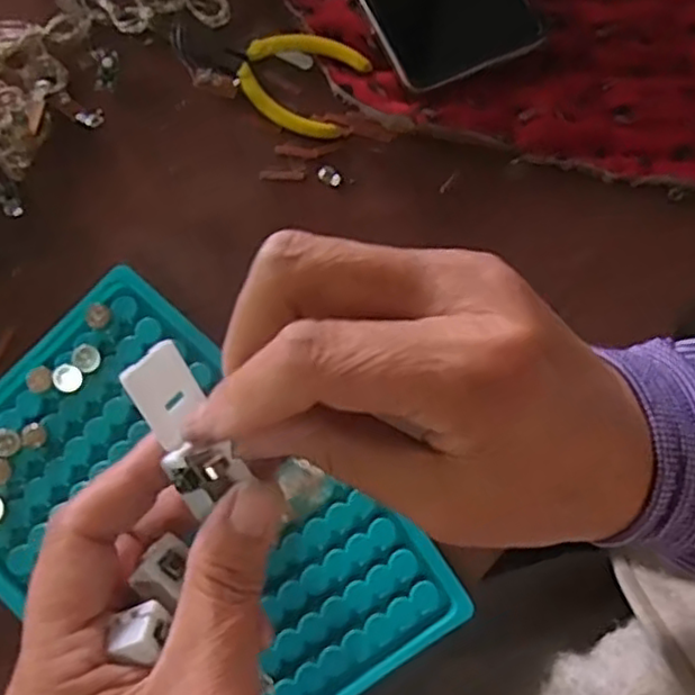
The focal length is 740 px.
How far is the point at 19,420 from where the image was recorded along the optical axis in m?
0.321

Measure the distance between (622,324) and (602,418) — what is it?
19.4 cm

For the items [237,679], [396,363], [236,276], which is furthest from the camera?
[236,276]

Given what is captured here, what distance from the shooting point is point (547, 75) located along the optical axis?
0.375 meters

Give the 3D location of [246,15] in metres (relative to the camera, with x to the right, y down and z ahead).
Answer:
(-0.054, -0.178, 0.396)

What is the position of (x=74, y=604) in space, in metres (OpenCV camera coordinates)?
(-0.073, 0.069, 0.199)

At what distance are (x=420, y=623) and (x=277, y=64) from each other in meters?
0.286

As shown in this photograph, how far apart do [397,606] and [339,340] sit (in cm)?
17.8

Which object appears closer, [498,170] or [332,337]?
[332,337]

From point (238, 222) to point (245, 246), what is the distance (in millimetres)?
14

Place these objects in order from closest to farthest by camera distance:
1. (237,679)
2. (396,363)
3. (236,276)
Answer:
(396,363)
(237,679)
(236,276)

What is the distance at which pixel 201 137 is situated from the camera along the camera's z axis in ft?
1.250

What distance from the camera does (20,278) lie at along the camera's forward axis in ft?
1.185

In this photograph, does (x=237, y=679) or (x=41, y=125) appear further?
(x=41, y=125)

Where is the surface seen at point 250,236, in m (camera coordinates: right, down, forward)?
(-0.048, -0.055, 0.368)

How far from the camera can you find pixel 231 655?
0.198m

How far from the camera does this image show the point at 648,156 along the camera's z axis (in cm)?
36.6

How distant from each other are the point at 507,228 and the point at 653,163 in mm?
77

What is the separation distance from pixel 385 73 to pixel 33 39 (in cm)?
18.6

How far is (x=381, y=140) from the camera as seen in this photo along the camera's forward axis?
0.374m

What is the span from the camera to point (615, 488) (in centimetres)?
20.1

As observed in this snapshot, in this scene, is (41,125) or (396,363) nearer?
(396,363)

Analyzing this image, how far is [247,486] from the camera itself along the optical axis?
8.38 inches
